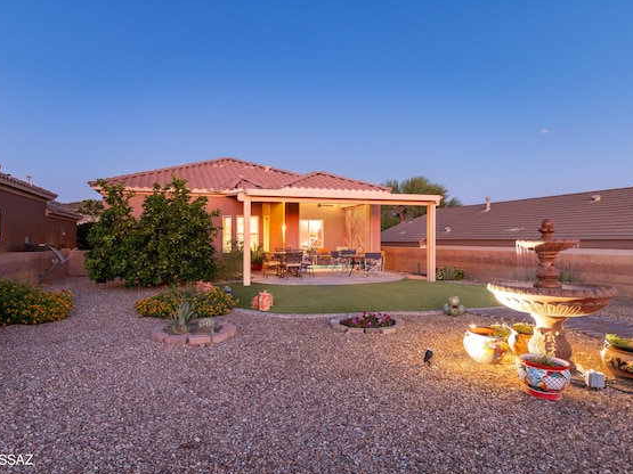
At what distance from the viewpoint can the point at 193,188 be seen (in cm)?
1522

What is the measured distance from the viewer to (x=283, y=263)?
13.8m

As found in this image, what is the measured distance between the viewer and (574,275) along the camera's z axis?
1201cm

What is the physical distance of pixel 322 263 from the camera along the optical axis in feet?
59.7

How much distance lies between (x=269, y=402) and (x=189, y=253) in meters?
8.04

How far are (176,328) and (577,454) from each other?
17.9 feet

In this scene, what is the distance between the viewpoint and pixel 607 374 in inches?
198

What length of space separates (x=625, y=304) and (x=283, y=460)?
11154 mm

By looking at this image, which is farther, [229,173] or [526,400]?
[229,173]

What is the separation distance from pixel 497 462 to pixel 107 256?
36.2 ft

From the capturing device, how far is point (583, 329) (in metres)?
7.24

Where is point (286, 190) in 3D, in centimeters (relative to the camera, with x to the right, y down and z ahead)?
(-100, -152, 1261)

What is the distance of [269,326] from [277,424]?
12.6 feet

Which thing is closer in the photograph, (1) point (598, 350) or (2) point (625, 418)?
(2) point (625, 418)

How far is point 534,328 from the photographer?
5.48 m

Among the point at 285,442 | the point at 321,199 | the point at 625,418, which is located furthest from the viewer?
the point at 321,199

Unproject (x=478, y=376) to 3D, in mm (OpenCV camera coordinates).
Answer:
(2006, 1740, 4855)

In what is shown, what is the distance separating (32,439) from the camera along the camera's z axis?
3065mm

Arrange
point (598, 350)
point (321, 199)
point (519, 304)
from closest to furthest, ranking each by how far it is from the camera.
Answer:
point (519, 304) < point (598, 350) < point (321, 199)

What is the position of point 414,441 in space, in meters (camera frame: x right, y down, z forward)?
(0.81, 1.70, 3.22)

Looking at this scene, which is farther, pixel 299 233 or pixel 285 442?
pixel 299 233

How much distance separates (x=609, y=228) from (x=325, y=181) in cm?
1004

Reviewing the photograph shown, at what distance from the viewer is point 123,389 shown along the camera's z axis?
13.7ft
